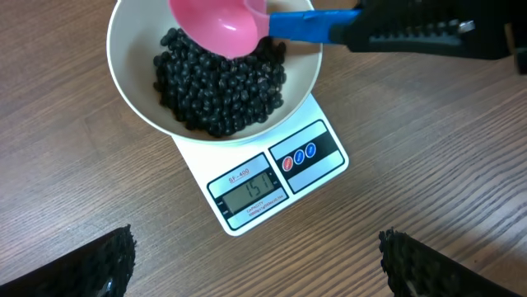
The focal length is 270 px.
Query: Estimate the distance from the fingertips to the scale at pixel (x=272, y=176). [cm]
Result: I estimate 18.3 centimeters.
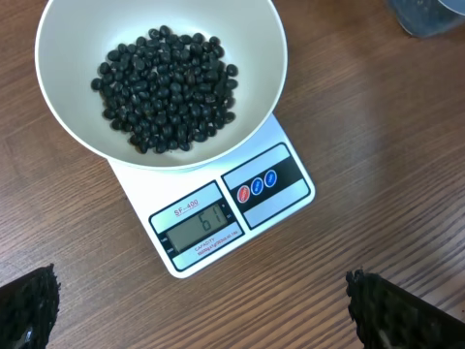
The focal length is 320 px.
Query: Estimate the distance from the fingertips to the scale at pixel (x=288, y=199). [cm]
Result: I estimate 20.6 centimeters.
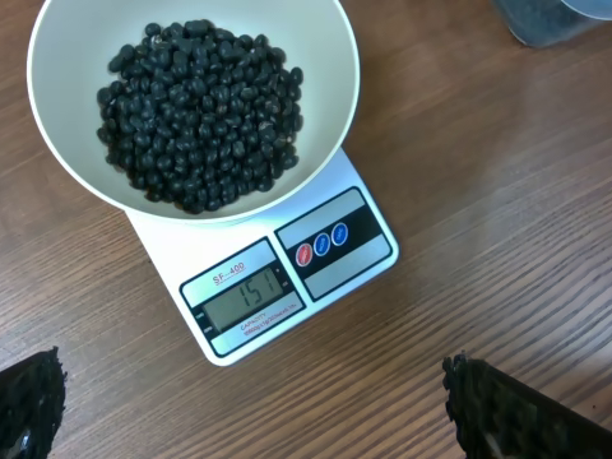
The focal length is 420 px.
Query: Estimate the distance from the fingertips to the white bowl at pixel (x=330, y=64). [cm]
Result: I estimate 19.9 centimeters.
